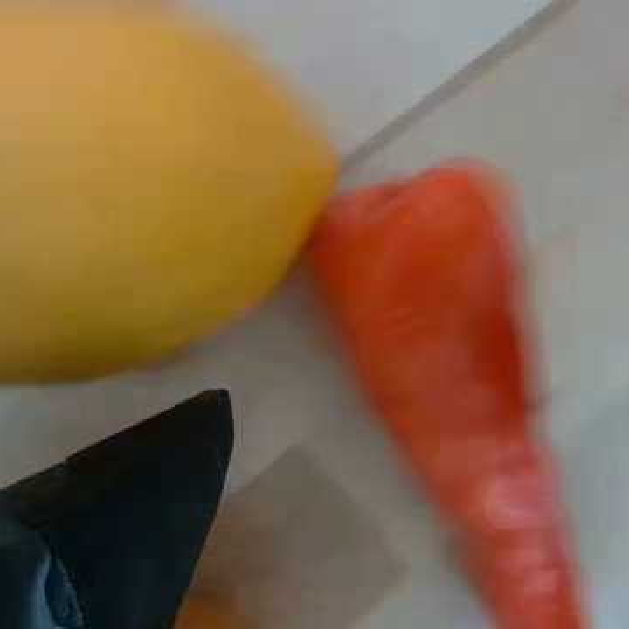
Would you say my fingertips are to the right of the lemon at (55, 184)?
[a] Yes [b] No
Answer: a
Along the camera's axes, how far is it from the lemon at (55, 184) to the carrot at (456, 385) in each of left/right, up/down and forward/back?
[a] 53 millimetres right; 28 millimetres down; 33 millimetres forward [b] 53 millimetres left; 28 millimetres down; 33 millimetres forward [c] 53 millimetres left; 28 millimetres up; 33 millimetres forward [d] 53 millimetres right; 28 millimetres up; 33 millimetres forward
Answer: a
